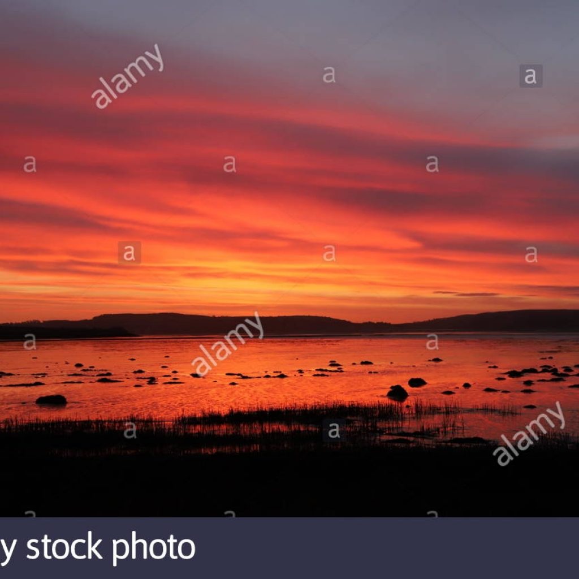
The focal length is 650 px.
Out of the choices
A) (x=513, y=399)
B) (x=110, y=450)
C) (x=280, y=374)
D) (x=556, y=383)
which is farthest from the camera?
(x=280, y=374)

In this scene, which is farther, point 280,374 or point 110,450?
point 280,374

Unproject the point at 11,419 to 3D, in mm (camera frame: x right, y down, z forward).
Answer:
(-16783, 7855, 38906)

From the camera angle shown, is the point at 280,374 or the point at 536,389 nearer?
the point at 536,389

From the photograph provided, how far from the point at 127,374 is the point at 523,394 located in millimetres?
46289

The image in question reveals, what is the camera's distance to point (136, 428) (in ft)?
114

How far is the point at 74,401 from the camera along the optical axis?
171 ft

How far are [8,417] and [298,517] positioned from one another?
31.1 m

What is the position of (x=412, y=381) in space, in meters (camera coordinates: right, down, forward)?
(12.28, 9.17, 64.44)

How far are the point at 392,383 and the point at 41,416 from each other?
37216mm

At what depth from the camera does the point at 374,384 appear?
217 ft

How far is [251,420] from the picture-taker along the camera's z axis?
127ft

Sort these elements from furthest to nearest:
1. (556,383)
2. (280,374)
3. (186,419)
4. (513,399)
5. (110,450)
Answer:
(280,374) → (556,383) → (513,399) → (186,419) → (110,450)

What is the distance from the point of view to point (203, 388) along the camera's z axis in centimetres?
6059

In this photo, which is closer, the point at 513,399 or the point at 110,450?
the point at 110,450

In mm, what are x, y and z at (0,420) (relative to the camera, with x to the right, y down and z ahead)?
(-18235, 8269, 40781)

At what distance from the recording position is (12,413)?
4447cm

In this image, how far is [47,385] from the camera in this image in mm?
64875

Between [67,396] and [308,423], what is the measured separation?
87.1 ft

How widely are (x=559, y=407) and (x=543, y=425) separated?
27.3 feet

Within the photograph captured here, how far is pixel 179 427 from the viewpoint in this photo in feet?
115

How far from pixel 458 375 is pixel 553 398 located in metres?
25.7

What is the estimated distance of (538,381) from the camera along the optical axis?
215ft
